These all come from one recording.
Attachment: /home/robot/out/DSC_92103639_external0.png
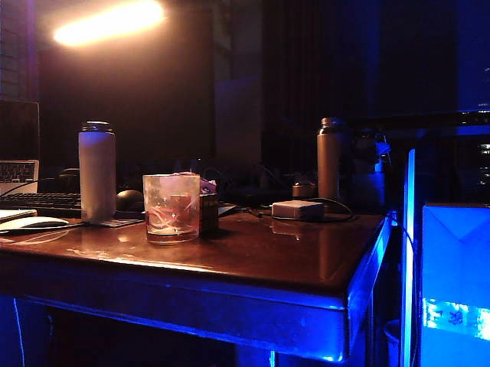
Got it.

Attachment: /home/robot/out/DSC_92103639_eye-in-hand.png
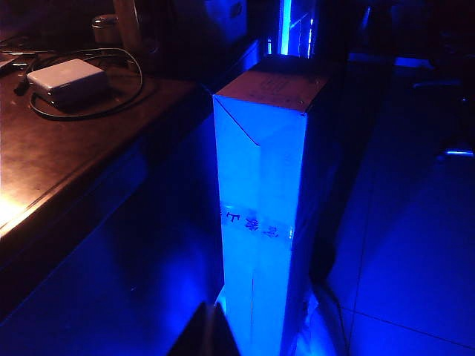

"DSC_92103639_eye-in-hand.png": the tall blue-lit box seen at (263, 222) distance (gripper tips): 37.2 cm
